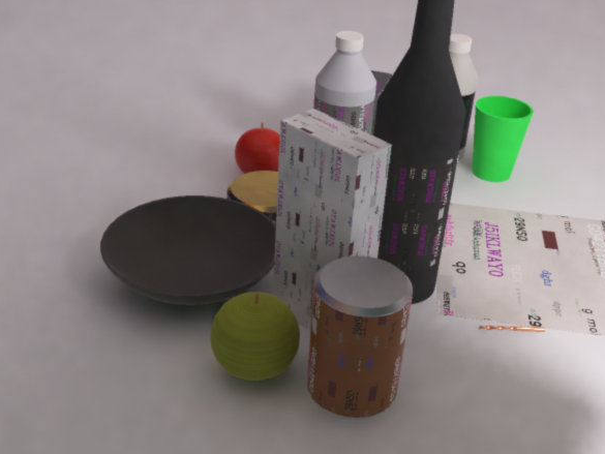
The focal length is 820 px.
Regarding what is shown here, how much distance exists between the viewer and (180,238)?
0.831 meters

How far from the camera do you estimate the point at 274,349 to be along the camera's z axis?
2.096 ft

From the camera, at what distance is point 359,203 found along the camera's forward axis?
63.5cm

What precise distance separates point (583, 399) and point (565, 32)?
0.966 m

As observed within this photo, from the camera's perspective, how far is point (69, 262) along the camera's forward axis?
2.629ft

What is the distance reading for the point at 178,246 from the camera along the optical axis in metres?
0.826

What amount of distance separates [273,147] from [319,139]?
29.8 centimetres

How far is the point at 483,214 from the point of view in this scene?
919 millimetres

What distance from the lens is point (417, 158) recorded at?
68.8cm

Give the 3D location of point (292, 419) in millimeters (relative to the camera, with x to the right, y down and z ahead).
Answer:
(-8, 150, 640)

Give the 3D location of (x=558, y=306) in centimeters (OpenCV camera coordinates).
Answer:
(24.5, 7.6, 78.2)

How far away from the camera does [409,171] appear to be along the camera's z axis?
69.6 centimetres

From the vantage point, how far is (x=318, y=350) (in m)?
0.625

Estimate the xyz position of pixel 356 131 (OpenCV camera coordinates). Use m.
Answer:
(0.042, -0.075, 0.647)

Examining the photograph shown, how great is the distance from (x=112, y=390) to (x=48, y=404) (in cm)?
5.0
